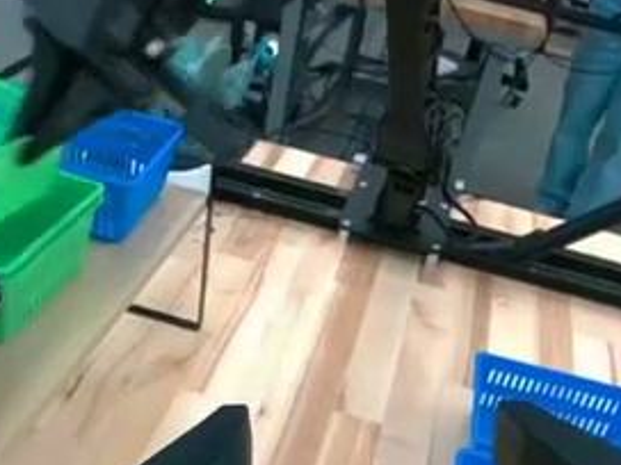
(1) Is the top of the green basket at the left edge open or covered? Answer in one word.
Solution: Open
(2) Which one is more in the foreground, the green basket at pixel (12, 240) or the surface at (288, 83)? Return JSON.
Solution: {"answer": "green basket at pixel (12, 240)"}
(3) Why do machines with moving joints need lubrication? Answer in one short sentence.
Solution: Lubrication reduces friction and wear between the moving parts.
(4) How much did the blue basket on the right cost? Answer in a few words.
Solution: I can't tell its price.
(5) Give an estimate of the distance between the green basket at pixel (12, 240) and the surface at (366, 46). [cm] Return JSON.
Solution: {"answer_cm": 297}
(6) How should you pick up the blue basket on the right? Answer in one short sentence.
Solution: Grip it gently by its rim and lift it slowly, keeping it level.
